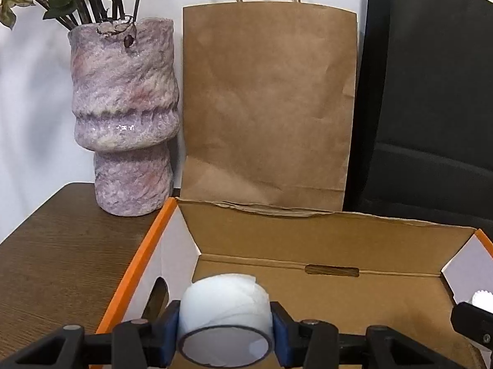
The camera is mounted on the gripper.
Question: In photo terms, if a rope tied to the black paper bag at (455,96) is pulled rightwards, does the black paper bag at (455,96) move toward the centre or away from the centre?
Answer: Away from the centre

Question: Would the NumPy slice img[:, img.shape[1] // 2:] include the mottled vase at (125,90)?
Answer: No

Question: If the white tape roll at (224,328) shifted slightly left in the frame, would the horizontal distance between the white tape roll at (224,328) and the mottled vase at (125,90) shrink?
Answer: Yes

